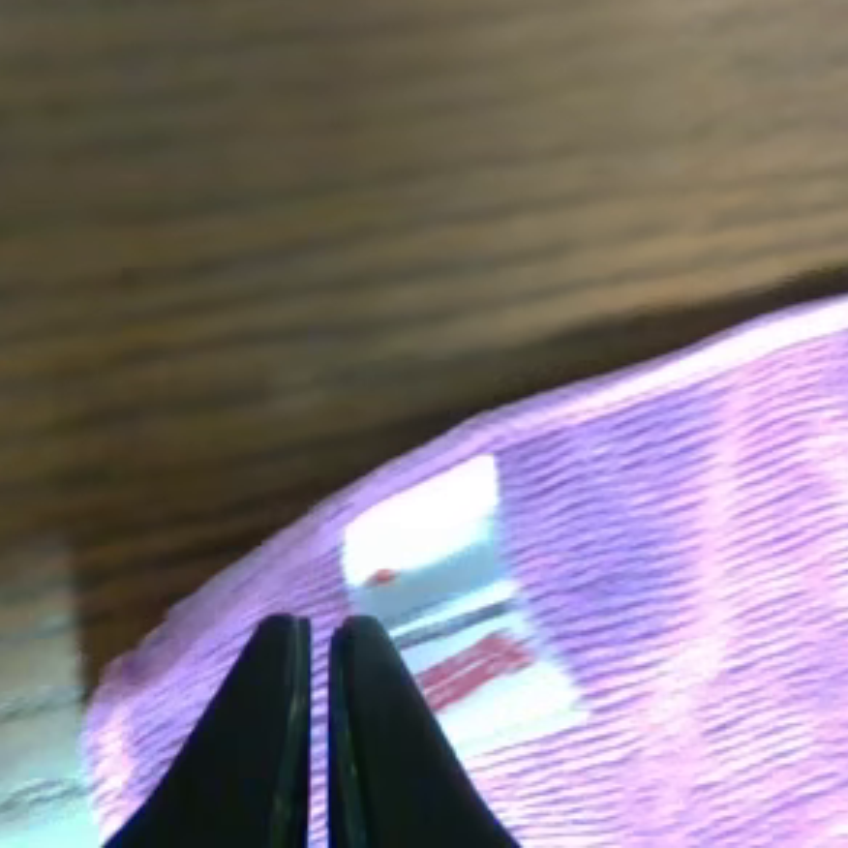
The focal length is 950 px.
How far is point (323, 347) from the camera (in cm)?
12.4
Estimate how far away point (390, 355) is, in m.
0.127
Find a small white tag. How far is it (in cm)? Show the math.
Pixel: (419, 556)
Endpoints: (407, 488), (498, 745)
Size in the image = sqrt((498 - 407)**2 + (745 - 488)**2) = 273 px
Actual size ~ 3.7 cm
Distance from the camera = focal length * actual size / size in the image = 950 * 3.7 / 273 = 12.9 cm
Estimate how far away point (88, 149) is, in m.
0.116
